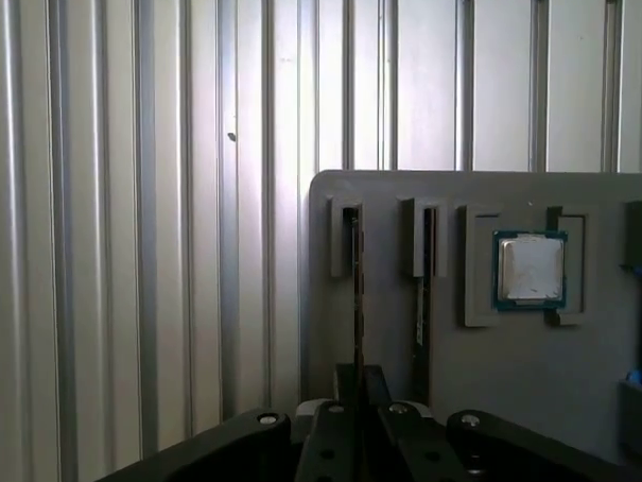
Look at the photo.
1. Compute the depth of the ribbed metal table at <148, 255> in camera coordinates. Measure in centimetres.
20.7
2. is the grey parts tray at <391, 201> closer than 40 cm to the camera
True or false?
true
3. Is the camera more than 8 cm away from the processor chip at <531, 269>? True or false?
true
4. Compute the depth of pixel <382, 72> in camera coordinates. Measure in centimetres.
20.9
